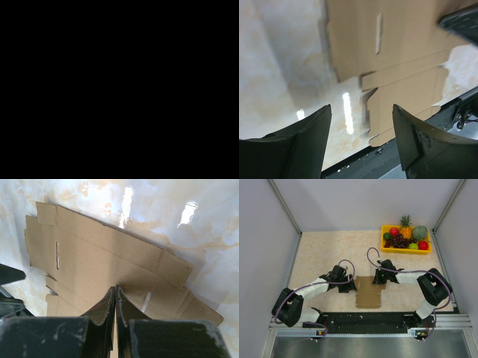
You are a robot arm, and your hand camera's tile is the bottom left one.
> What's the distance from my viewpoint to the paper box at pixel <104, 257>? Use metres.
0.15
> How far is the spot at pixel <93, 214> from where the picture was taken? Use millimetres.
136
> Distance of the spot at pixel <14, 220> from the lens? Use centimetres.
22
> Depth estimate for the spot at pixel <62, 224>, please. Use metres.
0.16
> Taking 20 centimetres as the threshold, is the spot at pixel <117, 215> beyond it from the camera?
No.
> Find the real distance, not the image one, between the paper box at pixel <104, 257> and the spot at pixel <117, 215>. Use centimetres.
4
